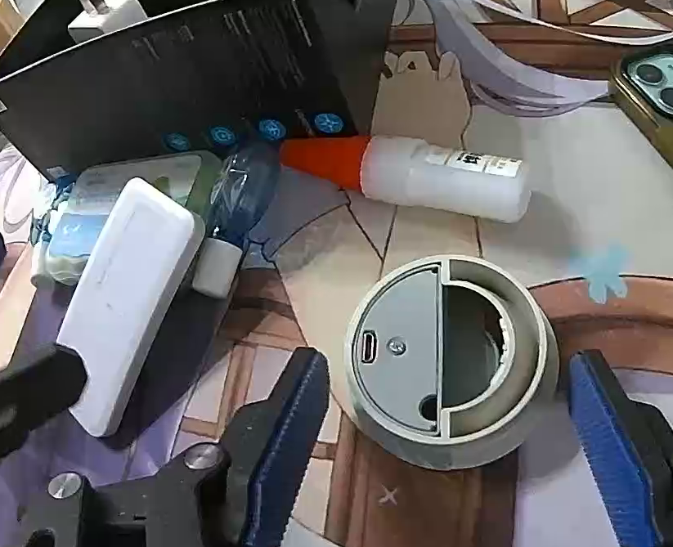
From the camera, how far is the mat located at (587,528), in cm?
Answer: 10.1 cm
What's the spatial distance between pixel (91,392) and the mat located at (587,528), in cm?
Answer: 15.4 cm
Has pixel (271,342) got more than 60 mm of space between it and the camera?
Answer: yes
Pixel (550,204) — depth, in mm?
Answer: 144 mm
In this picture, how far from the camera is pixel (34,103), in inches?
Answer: 6.8 in
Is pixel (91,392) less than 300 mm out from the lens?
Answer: yes
